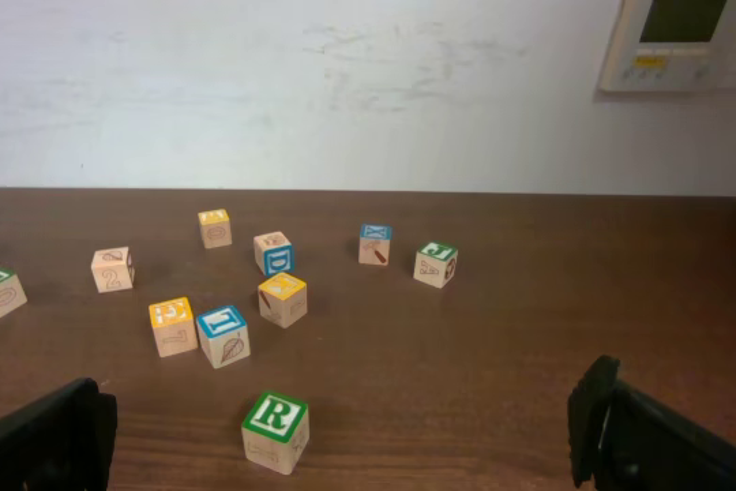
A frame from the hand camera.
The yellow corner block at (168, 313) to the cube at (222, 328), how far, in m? 0.05
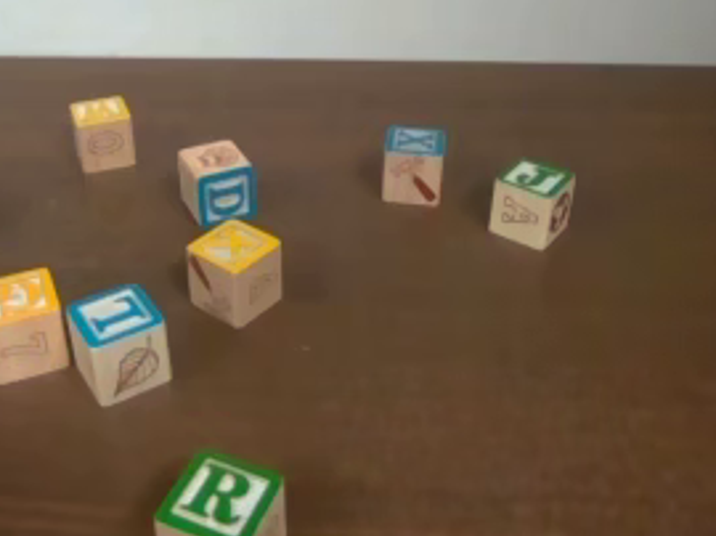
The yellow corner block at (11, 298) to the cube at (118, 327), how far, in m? 0.05
